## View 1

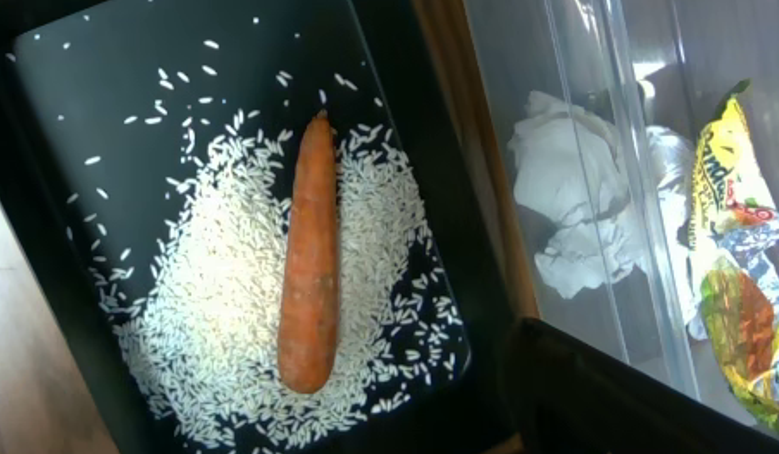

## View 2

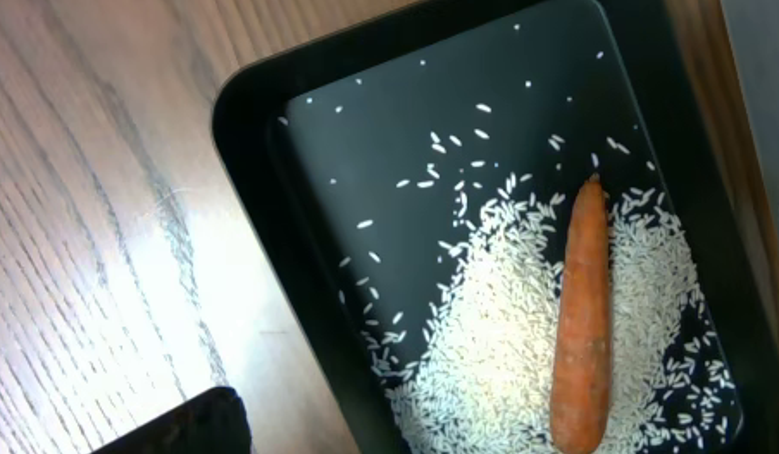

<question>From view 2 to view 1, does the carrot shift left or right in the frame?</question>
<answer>Left</answer>
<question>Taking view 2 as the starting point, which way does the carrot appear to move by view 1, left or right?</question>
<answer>Left</answer>
